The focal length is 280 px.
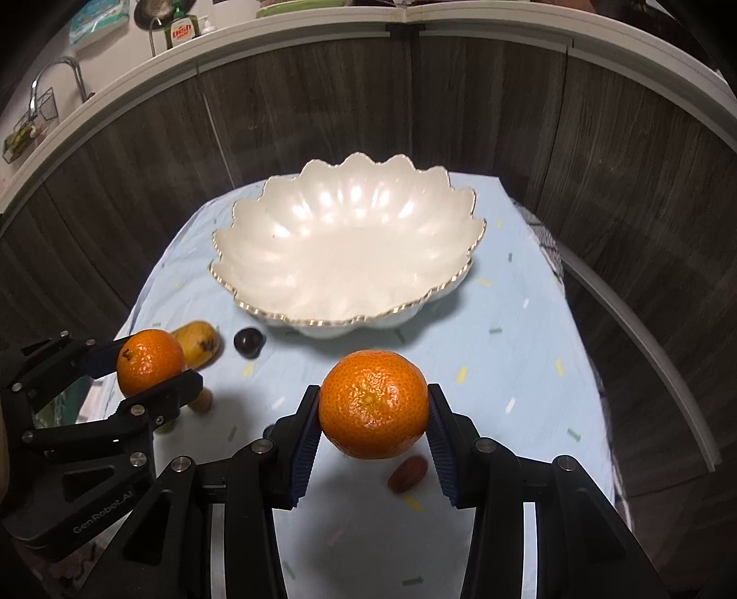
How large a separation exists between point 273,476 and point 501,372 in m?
0.209

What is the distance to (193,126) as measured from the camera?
14.17 inches

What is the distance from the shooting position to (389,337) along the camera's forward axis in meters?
0.256

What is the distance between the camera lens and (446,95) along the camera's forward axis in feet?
1.416

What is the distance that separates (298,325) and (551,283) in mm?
266

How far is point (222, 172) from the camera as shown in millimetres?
464

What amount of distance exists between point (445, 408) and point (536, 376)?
17.0cm

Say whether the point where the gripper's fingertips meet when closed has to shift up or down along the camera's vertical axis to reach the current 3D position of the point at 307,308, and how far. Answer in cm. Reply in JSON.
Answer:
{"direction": "up", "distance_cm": 4.4}

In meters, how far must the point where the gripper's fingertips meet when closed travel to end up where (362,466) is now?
0.094

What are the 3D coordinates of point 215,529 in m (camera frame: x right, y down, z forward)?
(-0.126, 0.170, 0.152)

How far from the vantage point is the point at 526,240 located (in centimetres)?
31.2

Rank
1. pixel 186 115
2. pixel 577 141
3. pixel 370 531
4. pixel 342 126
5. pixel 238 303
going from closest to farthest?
pixel 370 531
pixel 238 303
pixel 577 141
pixel 186 115
pixel 342 126

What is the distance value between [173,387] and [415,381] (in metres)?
0.113

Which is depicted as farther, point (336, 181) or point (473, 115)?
point (473, 115)

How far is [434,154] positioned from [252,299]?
0.554 metres

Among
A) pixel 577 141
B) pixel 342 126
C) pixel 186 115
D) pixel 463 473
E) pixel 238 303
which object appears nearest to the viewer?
pixel 463 473

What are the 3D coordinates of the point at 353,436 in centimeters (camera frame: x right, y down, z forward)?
(-0.7, 4.0, 8.9)

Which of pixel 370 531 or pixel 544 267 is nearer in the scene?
pixel 370 531

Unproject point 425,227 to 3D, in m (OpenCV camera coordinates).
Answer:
(0.063, -0.107, 0.324)

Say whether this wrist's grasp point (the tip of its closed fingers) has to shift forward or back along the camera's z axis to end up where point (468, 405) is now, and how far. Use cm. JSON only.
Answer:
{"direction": "forward", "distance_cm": 8.0}

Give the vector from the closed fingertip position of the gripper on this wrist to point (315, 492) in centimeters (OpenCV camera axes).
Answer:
(-4.4, 9.2, 4.7)

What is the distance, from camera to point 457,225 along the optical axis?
0.281 m

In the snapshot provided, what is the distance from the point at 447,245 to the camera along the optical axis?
0.930ft

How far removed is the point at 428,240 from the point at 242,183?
437 millimetres

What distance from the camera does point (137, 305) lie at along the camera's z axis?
290 mm

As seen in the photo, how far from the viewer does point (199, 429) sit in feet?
0.678

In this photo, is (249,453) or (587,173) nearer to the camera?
(249,453)
